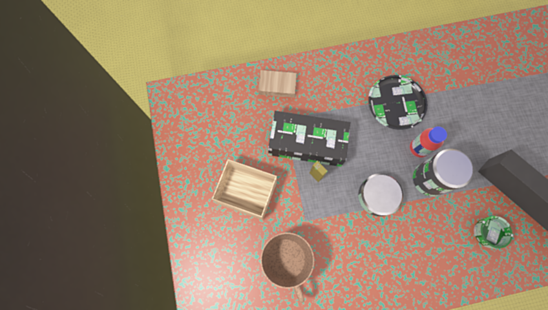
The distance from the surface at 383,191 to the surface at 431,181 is 9.1 cm.
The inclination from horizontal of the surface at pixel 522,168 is 0°.
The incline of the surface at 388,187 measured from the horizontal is 0°.
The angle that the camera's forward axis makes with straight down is 15°.
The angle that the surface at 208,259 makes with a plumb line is 90°.
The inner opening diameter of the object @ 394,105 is 12.3 cm.
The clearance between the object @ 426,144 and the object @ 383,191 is 8.2 cm.
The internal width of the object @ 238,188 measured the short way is 8.1 cm.
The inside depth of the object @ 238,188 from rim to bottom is 6.7 cm.
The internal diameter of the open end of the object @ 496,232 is 5.5 cm.
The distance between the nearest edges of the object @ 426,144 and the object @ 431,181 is 1.2 cm.
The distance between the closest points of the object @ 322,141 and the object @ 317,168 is 1.4 cm.
